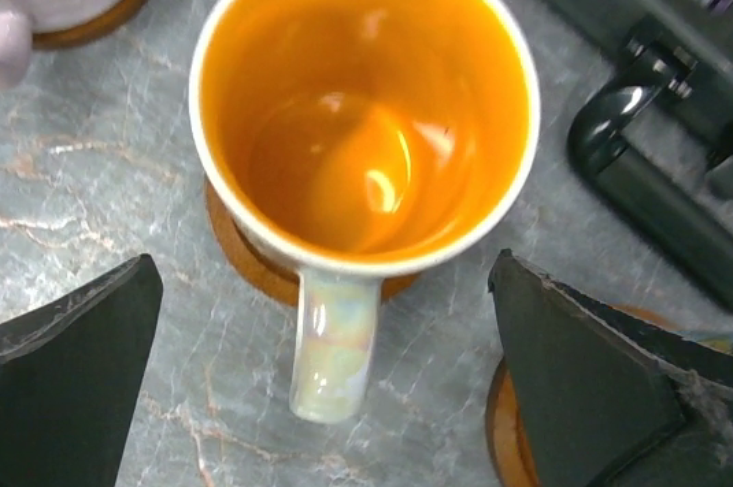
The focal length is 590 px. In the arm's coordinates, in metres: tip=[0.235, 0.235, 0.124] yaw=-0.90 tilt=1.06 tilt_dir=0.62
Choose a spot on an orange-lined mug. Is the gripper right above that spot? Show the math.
Orange-lined mug: at (365, 89)
Spot straight below the gripper: (325, 268)
Gap right in the image ≈ 0.023 m
Gap up in the image ≈ 0.080 m
Image right, in the arm's axes = (cos(yaw), sin(yaw)) = (cos(-0.90), sin(-0.90)) = (0.622, -0.783)
Image up, in the arm's axes = (-sin(yaw), cos(yaw)) = (0.783, 0.622)
Move = gap right · image right + gap up · image up = 0.023 · (0.622, -0.783) + 0.080 · (0.783, 0.622) = (0.077, 0.032) m
Target = tip + move = (0.235, 0.235) + (0.077, 0.032) = (0.312, 0.267) m
Distance to move = √(0.077² + 0.032²) = 0.083 m
Lined up (within 0.02 m)? 0.083 ≥ 0.02, so no
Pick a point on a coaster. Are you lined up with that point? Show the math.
Coaster: at (267, 278)
Spot straight below the gripper: (325, 268)
Gap right in the image ≈ -0.017 m
Gap up in the image ≈ 0.002 m
Image right, in the arm's axes = (cos(yaw), sin(yaw)) = (cos(-0.90), sin(-0.90)) = (0.622, -0.783)
Image up, in the arm's axes = (-sin(yaw), cos(yaw)) = (0.783, 0.622)
Move = gap right · image right + gap up · image up = -0.017 · (0.622, -0.783) + 0.002 · (0.783, 0.622) = (-0.009, 0.015) m
Target = tip + move = (0.235, 0.235) + (-0.009, 0.015) = (0.226, 0.250) m
Distance to move = √((-0.009)² + 0.015²) = 0.017 m
Lined up (within 0.02 m)? 0.017 < 0.02, so yes
